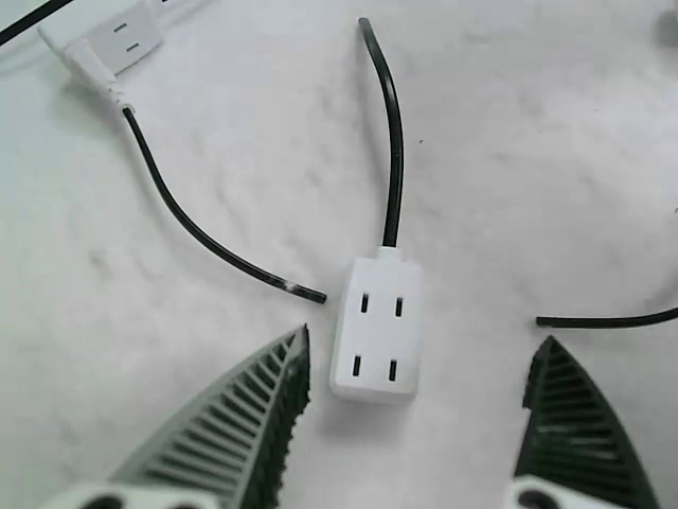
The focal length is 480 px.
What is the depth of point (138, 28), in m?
0.231
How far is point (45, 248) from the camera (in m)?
0.214
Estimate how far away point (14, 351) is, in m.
0.198
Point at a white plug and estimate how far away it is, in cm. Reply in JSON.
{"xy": [377, 345], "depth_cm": 16.1}
